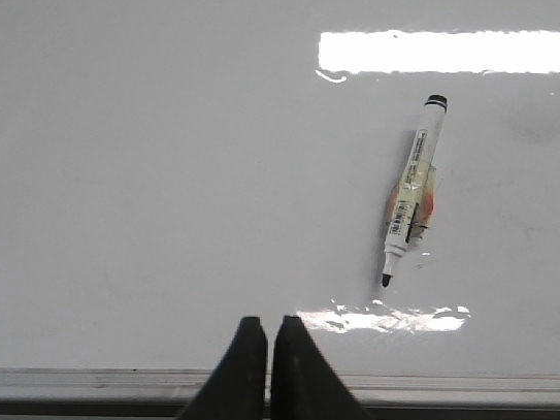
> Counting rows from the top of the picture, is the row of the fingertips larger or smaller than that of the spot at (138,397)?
smaller
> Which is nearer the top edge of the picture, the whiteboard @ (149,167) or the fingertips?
the whiteboard @ (149,167)
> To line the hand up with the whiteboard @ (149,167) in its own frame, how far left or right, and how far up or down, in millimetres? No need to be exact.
left: 83; down: 27
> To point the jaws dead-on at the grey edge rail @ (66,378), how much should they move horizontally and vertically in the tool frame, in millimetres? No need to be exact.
left: 124; down: 136
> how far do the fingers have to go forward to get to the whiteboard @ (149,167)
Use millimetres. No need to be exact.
251
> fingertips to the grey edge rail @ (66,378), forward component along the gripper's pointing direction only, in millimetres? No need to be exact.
164
